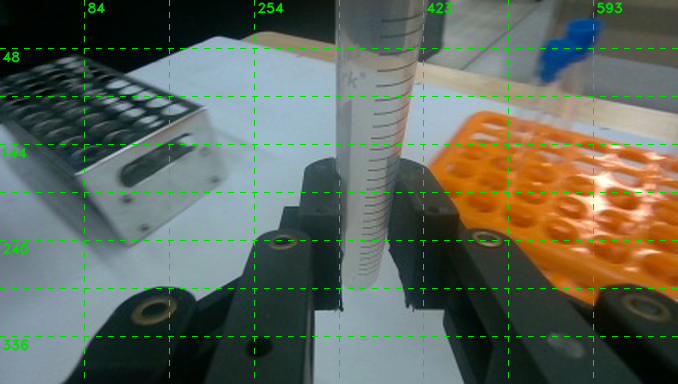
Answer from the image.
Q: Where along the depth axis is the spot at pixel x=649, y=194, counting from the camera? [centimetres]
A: 20.6 cm
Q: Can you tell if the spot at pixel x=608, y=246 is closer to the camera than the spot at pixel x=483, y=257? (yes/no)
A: no
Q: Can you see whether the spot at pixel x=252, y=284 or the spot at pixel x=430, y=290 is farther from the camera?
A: the spot at pixel x=430, y=290
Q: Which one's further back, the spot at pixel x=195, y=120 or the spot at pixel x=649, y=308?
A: the spot at pixel x=195, y=120
